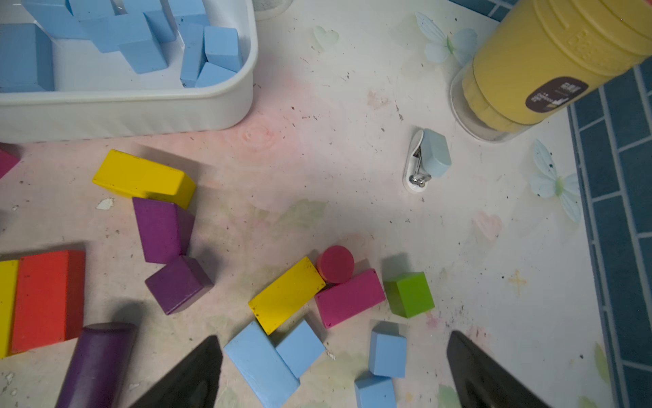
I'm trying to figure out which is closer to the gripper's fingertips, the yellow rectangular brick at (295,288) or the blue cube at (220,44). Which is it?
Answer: The yellow rectangular brick
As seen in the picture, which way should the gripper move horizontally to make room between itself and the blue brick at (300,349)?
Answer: Right
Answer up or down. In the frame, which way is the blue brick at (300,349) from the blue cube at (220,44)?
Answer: Down
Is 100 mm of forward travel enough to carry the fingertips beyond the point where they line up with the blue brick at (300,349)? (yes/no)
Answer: Yes
